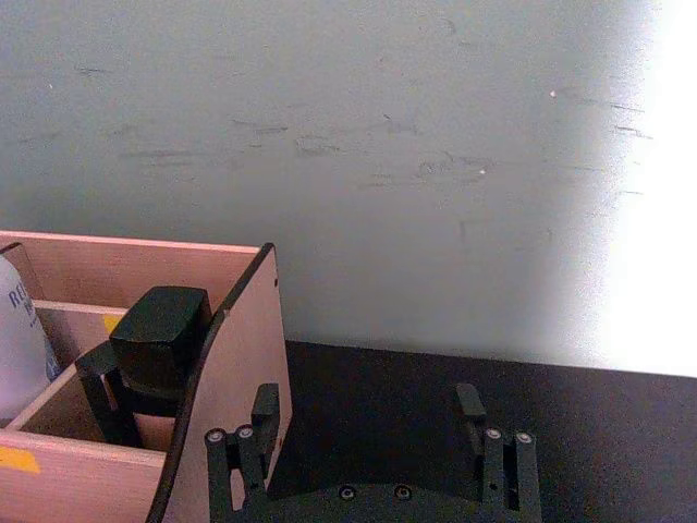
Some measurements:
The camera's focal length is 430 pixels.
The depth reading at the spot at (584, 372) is 13.3 in.
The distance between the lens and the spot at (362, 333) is 15.1 in.
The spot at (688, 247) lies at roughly 11.8 in from the camera.
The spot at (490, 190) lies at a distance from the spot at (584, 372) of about 6.6 in.
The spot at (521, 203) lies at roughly 12.0 in from the camera.
